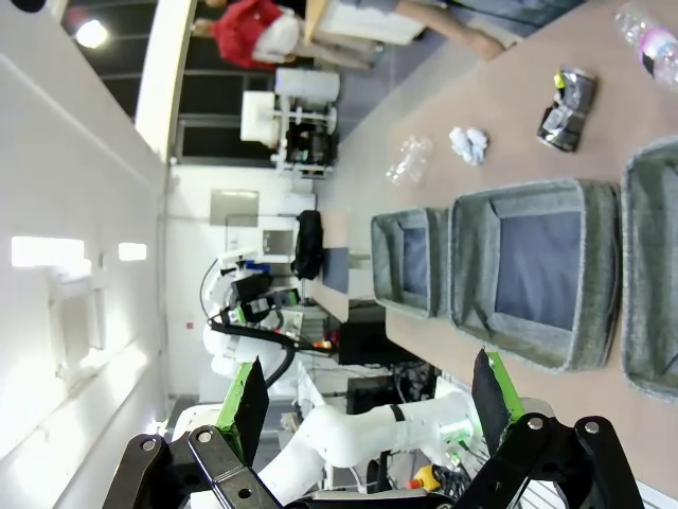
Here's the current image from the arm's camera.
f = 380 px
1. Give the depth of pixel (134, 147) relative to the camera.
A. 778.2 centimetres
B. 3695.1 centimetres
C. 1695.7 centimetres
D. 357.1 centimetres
D. 357.1 centimetres
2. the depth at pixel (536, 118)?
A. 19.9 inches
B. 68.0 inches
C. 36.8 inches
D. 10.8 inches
A. 19.9 inches
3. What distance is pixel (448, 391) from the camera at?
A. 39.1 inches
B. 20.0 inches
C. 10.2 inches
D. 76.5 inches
A. 39.1 inches
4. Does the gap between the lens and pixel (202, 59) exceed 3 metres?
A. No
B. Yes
B. Yes
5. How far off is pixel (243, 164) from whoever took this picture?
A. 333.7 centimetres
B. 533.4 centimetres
B. 533.4 centimetres
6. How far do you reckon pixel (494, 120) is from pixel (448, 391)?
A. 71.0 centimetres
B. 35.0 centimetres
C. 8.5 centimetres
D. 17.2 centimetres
A. 71.0 centimetres
